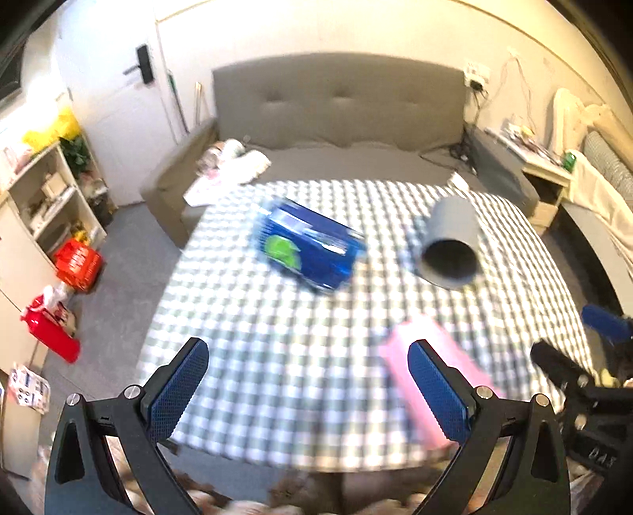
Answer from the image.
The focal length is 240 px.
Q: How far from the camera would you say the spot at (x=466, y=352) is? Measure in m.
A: 0.193 m
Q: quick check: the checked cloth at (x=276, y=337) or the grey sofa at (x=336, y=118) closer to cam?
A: the checked cloth
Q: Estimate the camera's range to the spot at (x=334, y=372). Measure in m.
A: 0.199 m
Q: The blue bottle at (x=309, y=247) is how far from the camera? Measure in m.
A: 0.217 m
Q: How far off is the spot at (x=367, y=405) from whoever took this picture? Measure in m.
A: 0.177 m
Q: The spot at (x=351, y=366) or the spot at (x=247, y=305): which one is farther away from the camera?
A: the spot at (x=247, y=305)
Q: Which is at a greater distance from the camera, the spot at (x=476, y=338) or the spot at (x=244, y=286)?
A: the spot at (x=244, y=286)
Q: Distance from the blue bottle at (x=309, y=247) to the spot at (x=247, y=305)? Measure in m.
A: 0.092 m
